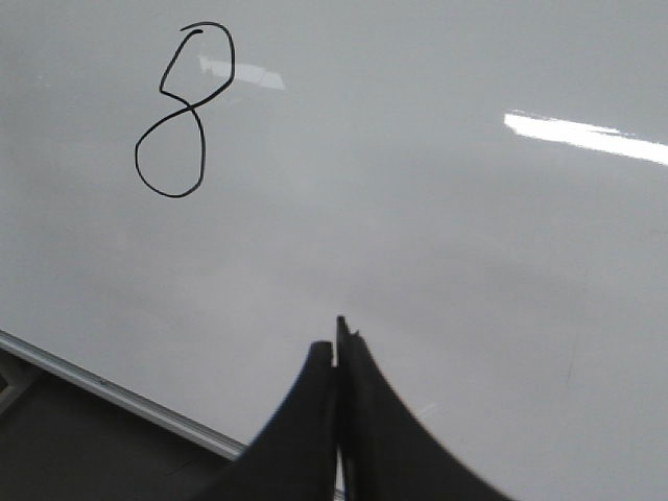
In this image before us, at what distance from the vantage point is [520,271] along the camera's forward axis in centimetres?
32.0

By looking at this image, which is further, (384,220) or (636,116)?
(384,220)

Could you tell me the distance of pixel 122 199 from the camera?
436 millimetres

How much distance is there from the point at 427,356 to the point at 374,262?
73 millimetres

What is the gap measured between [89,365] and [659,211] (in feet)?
1.542

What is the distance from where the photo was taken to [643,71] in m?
0.283

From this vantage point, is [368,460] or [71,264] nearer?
[368,460]

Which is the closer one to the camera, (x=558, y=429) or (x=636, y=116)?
(x=636, y=116)

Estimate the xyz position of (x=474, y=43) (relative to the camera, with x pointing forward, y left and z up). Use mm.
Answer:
(313, -87, 118)

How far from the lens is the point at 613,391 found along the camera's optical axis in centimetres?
30.8

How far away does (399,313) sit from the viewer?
0.354m

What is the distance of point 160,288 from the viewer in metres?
0.435

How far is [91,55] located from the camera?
425 mm

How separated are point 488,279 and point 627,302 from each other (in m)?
0.077

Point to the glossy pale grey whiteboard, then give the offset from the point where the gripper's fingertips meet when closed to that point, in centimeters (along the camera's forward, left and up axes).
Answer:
(438, 262), offset (22.2, -6.8, 1.6)

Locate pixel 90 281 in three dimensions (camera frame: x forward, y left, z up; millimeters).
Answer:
(464, 215, -38)

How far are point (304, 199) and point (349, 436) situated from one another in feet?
0.960

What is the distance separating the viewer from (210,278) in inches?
16.25
